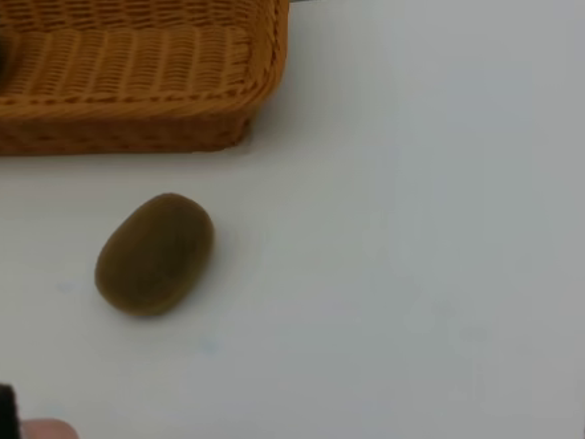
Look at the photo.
Find the distance between the kiwi located at x=154, y=255 and the camera. A rough figure will do. Tell me briefly.
=> Its depth is about 454mm.
What's the camera's distance to the point at x=563, y=284? A rough figure will do. Tell me briefly.
=> It's about 461mm away.
Please report the distance between the lens and the point at x=435, y=165. A rough figure will do. Tell me briefly.
=> Looks like 532mm.
Along the viewing direction, how far away is the point at x=488, y=222? A rough figure will do. Tell me briefly.
=> It's about 495mm away.
Estimate how far from the lens the point at x=47, y=163 is. A rough figure will do. Tell me briefly.
=> I'd estimate 560mm.
